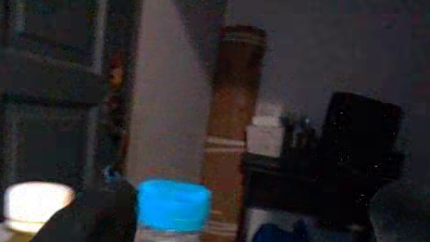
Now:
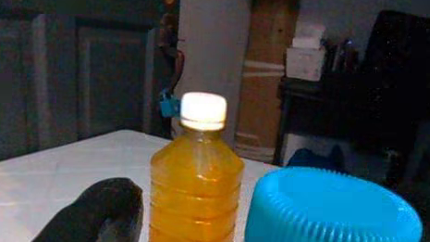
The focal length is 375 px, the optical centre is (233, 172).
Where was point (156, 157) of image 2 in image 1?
moved
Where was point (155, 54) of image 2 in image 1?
[98, 131]
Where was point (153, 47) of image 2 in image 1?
[96, 124]
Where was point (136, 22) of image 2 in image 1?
[76, 99]
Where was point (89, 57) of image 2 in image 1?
[16, 132]
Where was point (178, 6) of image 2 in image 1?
[125, 86]
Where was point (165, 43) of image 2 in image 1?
[109, 120]
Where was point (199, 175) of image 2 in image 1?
out of view
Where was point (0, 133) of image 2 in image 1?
out of view
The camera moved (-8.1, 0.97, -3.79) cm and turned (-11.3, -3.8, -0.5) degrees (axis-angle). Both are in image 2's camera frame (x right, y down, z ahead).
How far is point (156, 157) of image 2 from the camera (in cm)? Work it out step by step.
Match in image 1: it moved, so can't triangulate
Depth by eye ≈ 24.2 cm
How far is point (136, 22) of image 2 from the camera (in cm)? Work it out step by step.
Match in image 1: (76, 99)
Lens distortion: small
Without the rotation = (76, 99) rotated by (11.3, 3.8, 0.5) degrees = (97, 20)
Disparity in x = 97 - 136 = -39 px
Pixels from centre = 97 - 233 = -136 px
Depth = (focal length · move right - pixels from centre · move ahead) / disparity = (375 · (-8.1) - (-136) · (-3.79)) / (-39) = (-3037.5 - 515.44) / (-39) = -3552.94 / (-39) = 91.1 cm
